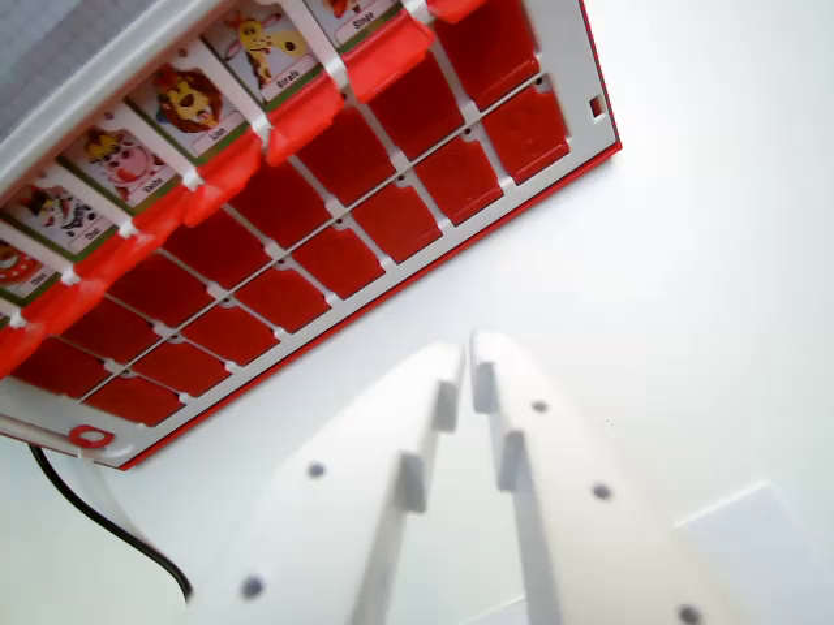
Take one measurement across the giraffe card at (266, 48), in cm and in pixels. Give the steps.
True size ≈ 2.3 cm
Endpoints: (235, 73), (294, 26)
Size in pixels = √((294 - 235)² + (73 - 26)²) = 75 px
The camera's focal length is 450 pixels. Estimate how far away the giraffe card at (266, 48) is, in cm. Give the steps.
Depth = focal length × true size / size in pixels = 450 × 2.3 / 75 = 13.8 cm
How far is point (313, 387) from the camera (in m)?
0.231
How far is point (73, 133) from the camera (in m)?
0.134
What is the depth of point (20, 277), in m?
0.164
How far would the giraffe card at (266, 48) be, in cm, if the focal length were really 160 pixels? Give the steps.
Depth = focal length × true size / size in pixels = 160 × 2.3 / 75 = 4.9 cm
